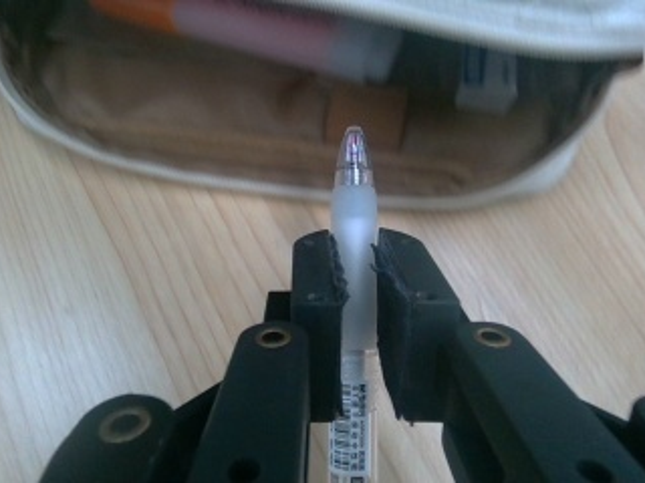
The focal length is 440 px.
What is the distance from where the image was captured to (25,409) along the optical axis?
0.13 metres

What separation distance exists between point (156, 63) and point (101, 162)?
0.04m

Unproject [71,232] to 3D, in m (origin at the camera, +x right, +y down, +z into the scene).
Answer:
(-0.087, -0.003, 0.150)

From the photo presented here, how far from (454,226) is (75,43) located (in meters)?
0.16

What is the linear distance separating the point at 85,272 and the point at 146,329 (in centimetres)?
3.0

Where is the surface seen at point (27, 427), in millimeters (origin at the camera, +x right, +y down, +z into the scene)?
(-88, 56, 128)

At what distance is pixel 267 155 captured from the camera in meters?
0.15

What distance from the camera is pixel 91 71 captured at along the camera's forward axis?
0.552ft

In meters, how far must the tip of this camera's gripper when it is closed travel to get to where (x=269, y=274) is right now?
0.04

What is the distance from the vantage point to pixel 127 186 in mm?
156

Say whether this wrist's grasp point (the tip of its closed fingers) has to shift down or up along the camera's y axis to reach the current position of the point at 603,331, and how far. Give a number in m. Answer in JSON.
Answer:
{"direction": "down", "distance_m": 0.021}

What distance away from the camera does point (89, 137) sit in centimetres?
15.3

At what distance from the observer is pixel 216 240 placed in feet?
0.48

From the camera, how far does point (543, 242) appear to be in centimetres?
14.5

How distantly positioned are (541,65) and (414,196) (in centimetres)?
6.5

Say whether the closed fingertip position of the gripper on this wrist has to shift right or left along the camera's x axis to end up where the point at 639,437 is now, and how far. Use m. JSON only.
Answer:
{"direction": "right", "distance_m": 0.032}

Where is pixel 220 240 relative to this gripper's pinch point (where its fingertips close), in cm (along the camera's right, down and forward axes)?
(-4.1, -0.7, 3.5)

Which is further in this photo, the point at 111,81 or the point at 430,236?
the point at 111,81

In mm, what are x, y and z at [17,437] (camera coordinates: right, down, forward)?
(-90, 58, 127)

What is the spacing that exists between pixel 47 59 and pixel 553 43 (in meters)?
0.18

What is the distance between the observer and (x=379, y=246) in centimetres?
9.1

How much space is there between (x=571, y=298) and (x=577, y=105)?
67 millimetres

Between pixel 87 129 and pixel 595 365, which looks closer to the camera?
pixel 595 365

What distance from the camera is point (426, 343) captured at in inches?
2.72
